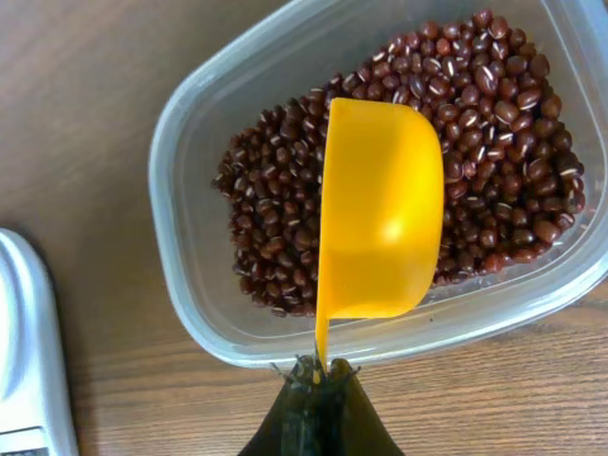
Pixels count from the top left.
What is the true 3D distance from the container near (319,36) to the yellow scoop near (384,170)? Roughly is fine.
3in
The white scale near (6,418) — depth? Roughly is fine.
12in
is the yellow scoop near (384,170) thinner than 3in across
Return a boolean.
True
